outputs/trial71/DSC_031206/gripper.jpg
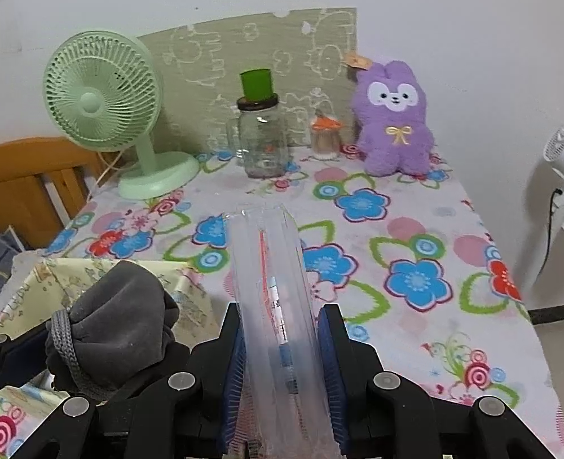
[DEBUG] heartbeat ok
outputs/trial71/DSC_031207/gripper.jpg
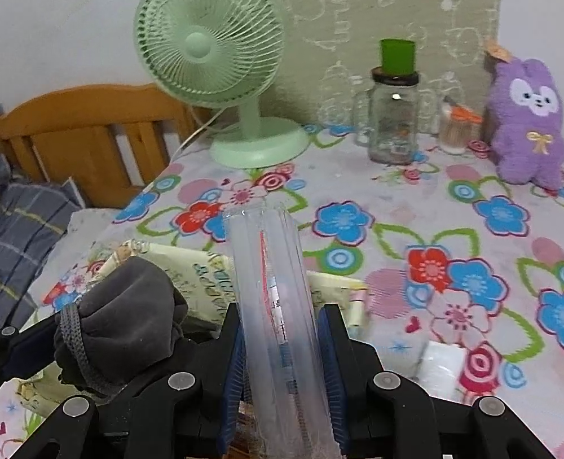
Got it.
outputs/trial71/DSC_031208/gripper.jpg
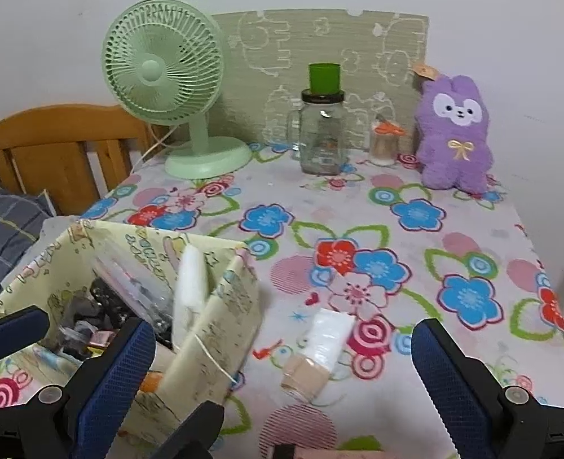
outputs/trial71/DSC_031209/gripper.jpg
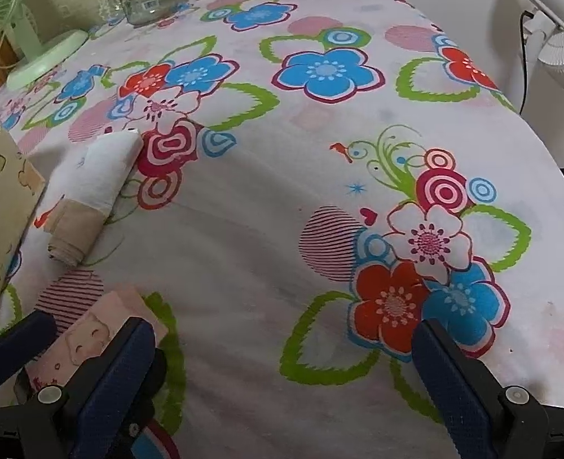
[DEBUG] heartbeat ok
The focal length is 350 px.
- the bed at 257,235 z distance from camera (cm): 16.0
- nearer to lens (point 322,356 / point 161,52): point 322,356
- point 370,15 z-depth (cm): 30.4
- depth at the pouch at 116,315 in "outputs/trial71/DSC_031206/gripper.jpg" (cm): 11.9
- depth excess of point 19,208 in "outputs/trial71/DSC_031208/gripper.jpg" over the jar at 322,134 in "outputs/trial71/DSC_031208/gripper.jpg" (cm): 30.6
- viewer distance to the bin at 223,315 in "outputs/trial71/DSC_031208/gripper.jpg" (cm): 23.8
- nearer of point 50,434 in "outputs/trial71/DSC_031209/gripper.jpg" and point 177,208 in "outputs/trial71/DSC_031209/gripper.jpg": point 50,434 in "outputs/trial71/DSC_031209/gripper.jpg"
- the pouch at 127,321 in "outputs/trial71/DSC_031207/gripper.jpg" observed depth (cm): 11.9
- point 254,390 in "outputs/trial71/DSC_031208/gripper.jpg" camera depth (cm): 27.3
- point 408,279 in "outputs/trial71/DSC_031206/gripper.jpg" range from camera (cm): 38.3
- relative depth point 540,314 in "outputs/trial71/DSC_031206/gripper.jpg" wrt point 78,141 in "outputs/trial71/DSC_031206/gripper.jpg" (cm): 48.8
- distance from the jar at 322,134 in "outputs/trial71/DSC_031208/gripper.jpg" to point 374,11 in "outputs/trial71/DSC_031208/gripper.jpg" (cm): 27.1
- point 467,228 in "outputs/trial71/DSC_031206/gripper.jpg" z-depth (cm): 44.5
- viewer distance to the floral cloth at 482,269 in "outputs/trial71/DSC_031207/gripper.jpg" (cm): 33.3
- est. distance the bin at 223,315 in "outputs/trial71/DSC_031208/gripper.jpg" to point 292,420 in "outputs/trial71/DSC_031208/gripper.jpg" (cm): 10.4
